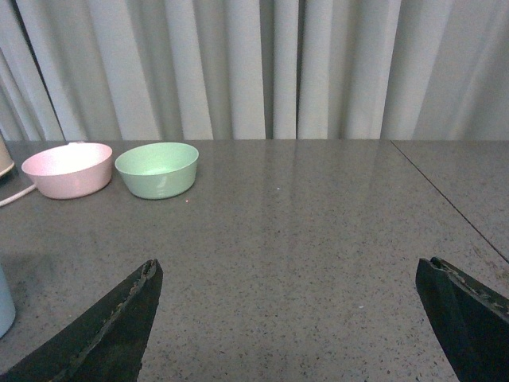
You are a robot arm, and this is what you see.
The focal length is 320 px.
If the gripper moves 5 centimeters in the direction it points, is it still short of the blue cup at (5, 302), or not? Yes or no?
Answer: yes
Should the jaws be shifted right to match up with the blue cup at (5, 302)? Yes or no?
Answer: no
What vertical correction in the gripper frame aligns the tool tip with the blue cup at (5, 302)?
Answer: down 14.1 centimeters
